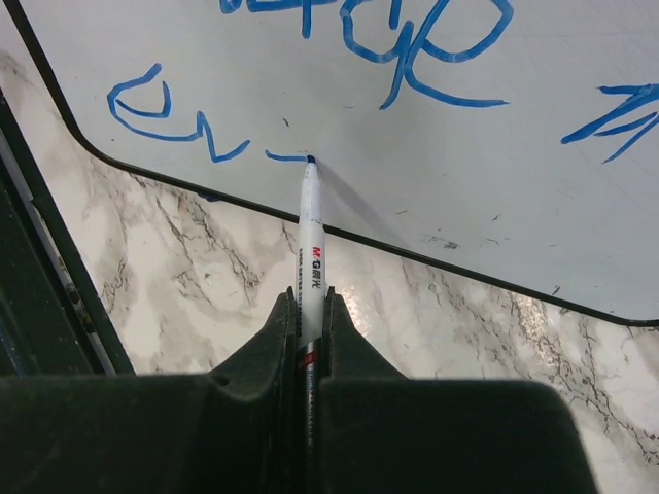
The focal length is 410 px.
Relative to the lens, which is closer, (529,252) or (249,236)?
(529,252)

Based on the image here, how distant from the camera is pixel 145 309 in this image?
27.4 cm

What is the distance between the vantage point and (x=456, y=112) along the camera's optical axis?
0.129 m

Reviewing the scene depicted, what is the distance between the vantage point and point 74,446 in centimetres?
3.0

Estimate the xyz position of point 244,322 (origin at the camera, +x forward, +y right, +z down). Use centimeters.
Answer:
(25.8, -5.6, 4.7)

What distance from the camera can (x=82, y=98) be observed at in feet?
0.538

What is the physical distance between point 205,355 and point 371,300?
120 millimetres

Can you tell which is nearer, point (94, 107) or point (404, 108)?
point (404, 108)

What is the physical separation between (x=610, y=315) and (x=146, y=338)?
0.282 m

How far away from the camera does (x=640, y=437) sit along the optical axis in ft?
0.702

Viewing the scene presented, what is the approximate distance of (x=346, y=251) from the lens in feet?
0.772

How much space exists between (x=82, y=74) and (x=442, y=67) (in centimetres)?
13.4

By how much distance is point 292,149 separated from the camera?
0.524 feet

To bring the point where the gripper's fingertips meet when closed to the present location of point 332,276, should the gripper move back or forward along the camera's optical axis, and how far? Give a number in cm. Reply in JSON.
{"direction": "forward", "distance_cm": 9.1}

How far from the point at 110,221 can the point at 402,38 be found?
0.765 feet

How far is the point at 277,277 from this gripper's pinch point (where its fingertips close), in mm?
103

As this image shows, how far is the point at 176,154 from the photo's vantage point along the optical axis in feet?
0.586

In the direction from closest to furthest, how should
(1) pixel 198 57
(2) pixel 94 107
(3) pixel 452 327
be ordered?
(1) pixel 198 57
(2) pixel 94 107
(3) pixel 452 327

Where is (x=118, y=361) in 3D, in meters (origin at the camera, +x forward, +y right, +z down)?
(0.292, -0.155, 0.082)

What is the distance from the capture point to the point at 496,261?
0.189 metres

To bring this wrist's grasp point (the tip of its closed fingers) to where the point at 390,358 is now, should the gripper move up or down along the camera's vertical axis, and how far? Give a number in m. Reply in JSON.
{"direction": "down", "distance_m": 0.045}

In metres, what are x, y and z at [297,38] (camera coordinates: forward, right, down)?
(0.121, -0.011, -0.064)

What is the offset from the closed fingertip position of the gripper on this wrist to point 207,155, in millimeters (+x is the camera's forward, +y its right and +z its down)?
(26, -48, -60)

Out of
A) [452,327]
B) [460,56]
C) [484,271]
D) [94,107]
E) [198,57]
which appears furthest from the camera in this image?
[452,327]

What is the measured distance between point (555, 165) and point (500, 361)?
5.06 inches

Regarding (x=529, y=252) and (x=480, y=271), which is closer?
(x=529, y=252)

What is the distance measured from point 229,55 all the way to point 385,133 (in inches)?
2.30
